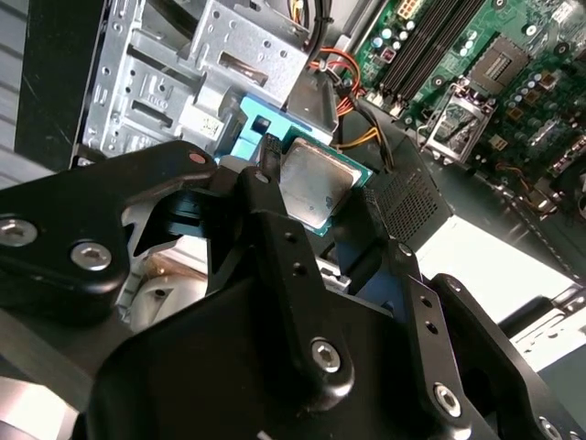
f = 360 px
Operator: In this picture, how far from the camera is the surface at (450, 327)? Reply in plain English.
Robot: About 0.112 m from the camera.
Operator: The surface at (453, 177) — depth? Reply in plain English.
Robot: I'd say 0.342 m.
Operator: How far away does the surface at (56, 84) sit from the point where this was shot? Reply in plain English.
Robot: I'd say 0.203 m.
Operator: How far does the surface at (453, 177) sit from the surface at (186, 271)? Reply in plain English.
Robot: They're about 0.366 m apart.
